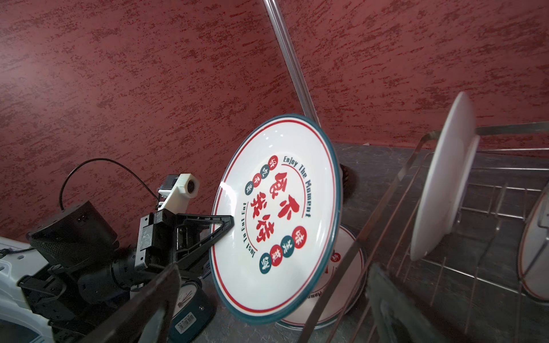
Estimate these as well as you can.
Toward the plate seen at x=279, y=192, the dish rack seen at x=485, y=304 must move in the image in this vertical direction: up.
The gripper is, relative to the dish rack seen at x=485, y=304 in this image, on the left.
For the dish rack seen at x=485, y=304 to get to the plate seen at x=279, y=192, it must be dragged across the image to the left.
